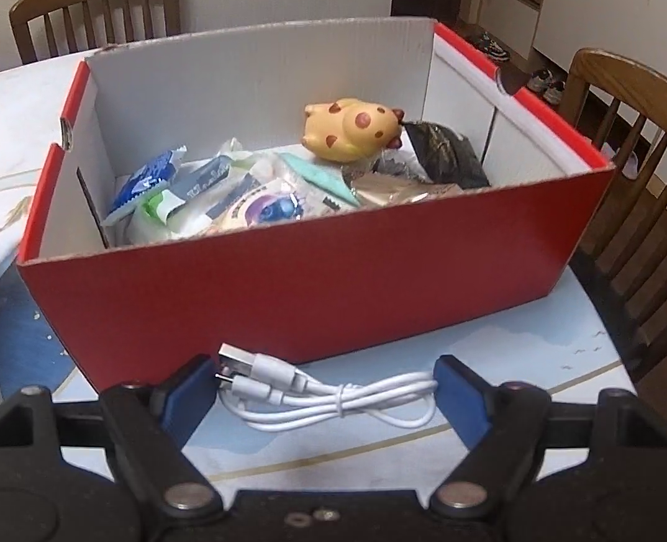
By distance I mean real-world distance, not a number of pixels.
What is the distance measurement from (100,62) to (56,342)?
0.192 metres

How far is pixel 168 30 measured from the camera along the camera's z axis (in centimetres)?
102.4

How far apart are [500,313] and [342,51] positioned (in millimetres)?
224

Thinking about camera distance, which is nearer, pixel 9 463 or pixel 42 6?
pixel 9 463

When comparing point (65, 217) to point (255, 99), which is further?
point (255, 99)

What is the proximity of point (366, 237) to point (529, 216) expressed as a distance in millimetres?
85

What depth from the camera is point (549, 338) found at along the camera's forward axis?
26.2 centimetres

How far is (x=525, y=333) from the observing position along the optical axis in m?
0.263

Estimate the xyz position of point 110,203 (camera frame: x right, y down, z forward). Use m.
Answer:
(-0.161, -0.047, 0.304)

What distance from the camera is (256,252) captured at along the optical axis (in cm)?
16.8

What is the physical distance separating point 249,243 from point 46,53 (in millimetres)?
1188

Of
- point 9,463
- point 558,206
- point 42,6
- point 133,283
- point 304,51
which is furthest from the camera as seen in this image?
point 42,6

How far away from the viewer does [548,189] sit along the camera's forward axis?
0.632ft

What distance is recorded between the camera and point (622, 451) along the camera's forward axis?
6.2 centimetres

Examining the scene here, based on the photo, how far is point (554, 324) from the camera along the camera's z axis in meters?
0.269

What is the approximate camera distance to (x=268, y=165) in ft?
0.945

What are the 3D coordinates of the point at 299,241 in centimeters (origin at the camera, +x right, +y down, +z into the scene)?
(-1.3, -1.1, 17.0)

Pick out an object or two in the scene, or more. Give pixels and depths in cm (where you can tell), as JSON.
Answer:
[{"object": "coiled white USB cable", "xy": [338, 393]}, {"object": "box", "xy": [338, 275], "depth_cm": 19.2}, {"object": "toy", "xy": [351, 129], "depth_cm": 32.0}]
